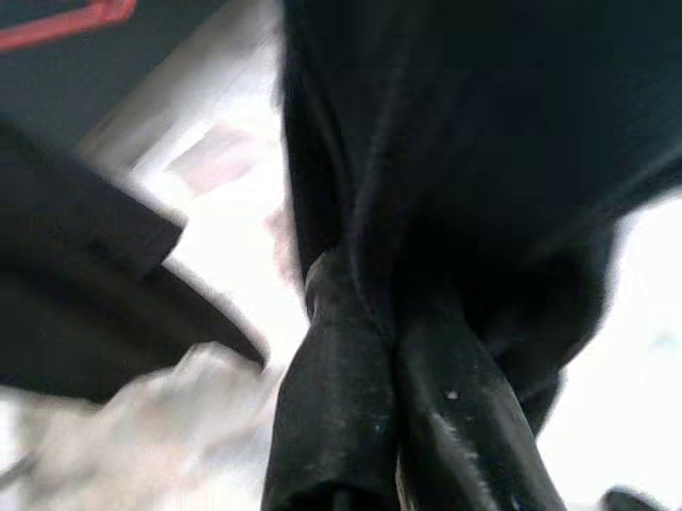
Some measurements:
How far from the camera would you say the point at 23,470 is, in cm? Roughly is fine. ~86 cm.
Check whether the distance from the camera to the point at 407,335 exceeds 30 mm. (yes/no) Yes.
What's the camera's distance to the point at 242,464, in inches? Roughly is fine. ~31 in.
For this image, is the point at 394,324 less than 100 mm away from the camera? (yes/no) Yes.
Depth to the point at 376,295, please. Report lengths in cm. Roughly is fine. ~7 cm.
